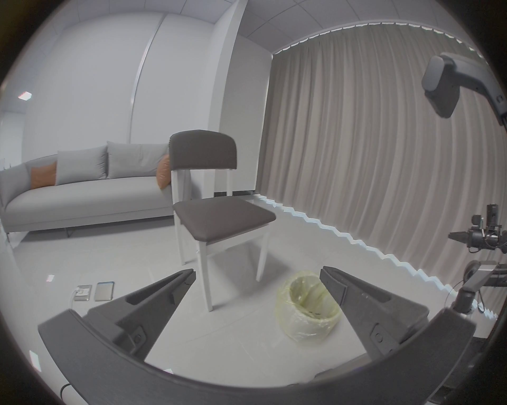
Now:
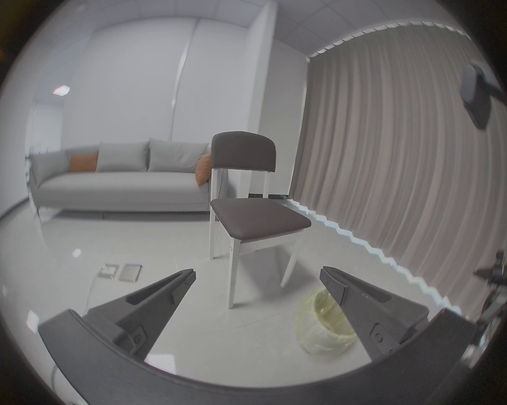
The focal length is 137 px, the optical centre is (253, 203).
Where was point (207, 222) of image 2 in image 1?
[172, 226]
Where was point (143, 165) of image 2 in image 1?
[102, 172]
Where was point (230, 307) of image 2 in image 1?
[210, 309]
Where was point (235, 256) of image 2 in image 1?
[203, 258]
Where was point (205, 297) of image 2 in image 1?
[183, 304]
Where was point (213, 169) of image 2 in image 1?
[172, 171]
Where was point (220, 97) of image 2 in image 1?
[179, 95]
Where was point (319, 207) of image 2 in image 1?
[285, 199]
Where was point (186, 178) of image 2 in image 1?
[148, 182]
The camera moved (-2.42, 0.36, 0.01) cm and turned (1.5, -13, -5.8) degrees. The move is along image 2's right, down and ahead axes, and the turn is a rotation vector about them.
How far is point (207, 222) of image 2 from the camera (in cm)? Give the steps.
Same point in image 1: (172, 226)
Lens distortion: too large to triangulate
Depth by eye: about 133.0 cm
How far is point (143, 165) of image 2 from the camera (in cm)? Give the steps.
Same point in image 1: (102, 172)
Lens distortion: too large to triangulate
Depth by eye: about 129.5 cm
